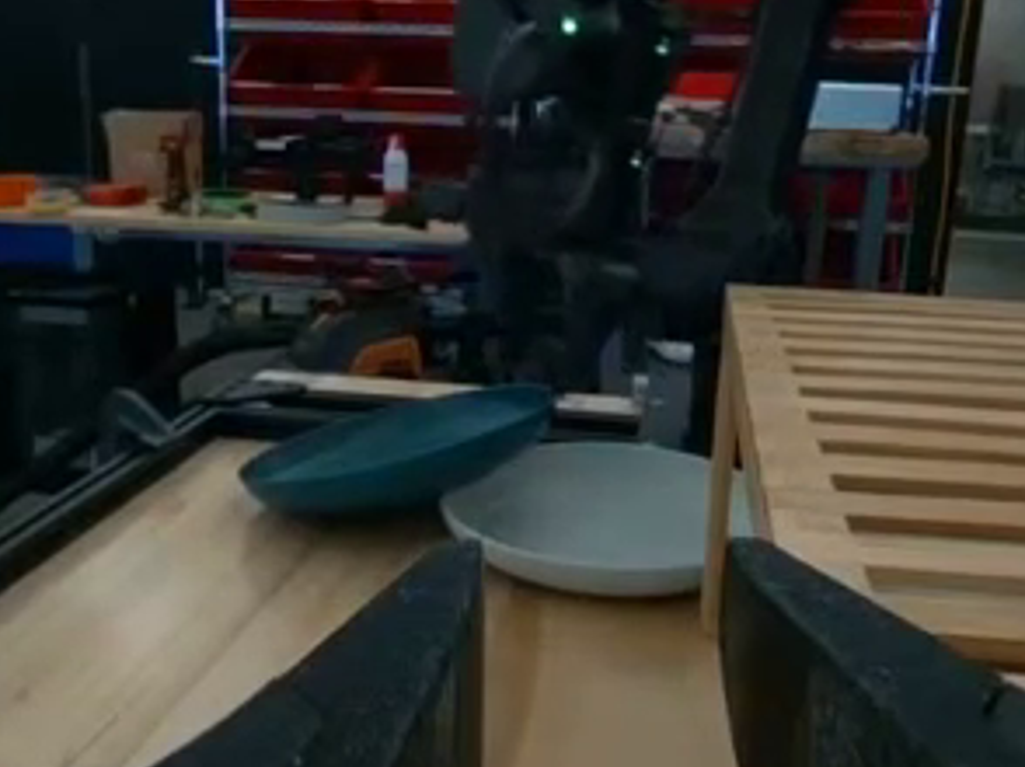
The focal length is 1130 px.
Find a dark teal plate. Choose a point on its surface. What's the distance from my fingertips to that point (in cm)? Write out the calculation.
Where the fingertips would meet: at (620, 603), depth ~ 11.0 cm
Dark teal plate: at (381, 461), depth ~ 62.8 cm
Forward = object depth - fingertip depth = 62.8 - 11.0 = 51.8 cm
Right of the fingertips ~ -8.5 cm
Down from the fingertips ~ 1.2 cm
Distance = sqrt(forward**2 + right**2 + down**2) = sqrt(51.8**2 + (-8.5)**2 + 1.2**2) = 52.5 cm
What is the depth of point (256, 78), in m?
4.013
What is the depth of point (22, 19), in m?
4.602
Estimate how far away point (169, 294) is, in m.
3.297
